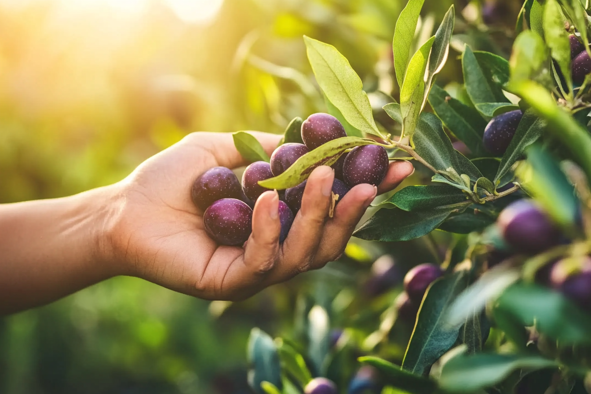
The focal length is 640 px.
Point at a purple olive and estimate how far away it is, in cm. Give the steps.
Location: (527, 227)
Edges: (501, 212), (556, 244)
Apparent size = sqrt((556 - 501)^2 + (244 - 212)^2) = 64 px
Physical size: about 2.5 cm
Depth = focal length * physical size / apparent size = 640 * 2.5 / 64 = 25.0 cm
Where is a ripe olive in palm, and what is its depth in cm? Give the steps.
Location: (228, 221)
Edges: (203, 215), (251, 227)
Apparent size = sqrt((251 - 203)^2 + (227 - 215)^2) = 49 px
Physical size: about 3.0 cm
Depth = focal length * physical size / apparent size = 640 * 3.0 / 49 = 39.2 cm
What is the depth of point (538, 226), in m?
0.245
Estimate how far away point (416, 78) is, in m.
0.307
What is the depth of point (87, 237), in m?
0.451
